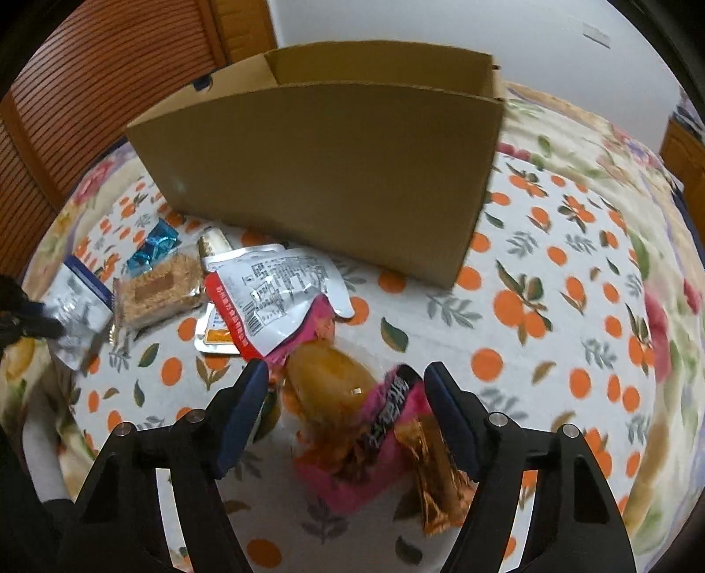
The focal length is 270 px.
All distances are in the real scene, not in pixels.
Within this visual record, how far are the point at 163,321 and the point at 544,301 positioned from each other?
29.1 centimetres

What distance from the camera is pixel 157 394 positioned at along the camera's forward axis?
0.150 m

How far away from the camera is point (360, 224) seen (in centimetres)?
15.5

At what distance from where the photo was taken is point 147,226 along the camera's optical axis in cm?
26.1

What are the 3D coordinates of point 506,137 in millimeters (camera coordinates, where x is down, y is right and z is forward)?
(-258, 268, 338)

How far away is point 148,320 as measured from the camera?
170 mm

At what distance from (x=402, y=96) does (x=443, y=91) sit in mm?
16

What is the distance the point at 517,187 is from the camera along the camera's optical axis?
0.738 ft

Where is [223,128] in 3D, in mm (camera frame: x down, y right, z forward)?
(-95, -71, 125)

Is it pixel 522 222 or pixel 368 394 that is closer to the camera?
pixel 368 394

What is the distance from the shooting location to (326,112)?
3.86 inches

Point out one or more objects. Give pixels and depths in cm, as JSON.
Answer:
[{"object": "white-and-red packet", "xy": [273, 291], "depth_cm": 16.1}, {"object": "small orange sachet", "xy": [216, 335], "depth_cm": 16.2}, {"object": "gold-brown wrapper", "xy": [436, 476], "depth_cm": 10.2}, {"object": "orange snack", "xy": [348, 397], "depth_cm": 10.9}]

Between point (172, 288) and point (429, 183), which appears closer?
point (429, 183)

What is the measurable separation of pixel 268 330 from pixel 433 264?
0.347 ft

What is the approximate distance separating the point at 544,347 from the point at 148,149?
350 mm

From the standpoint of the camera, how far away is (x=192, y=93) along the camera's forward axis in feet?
0.690

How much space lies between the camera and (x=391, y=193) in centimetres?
12.5

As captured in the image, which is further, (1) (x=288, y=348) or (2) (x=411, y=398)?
(1) (x=288, y=348)
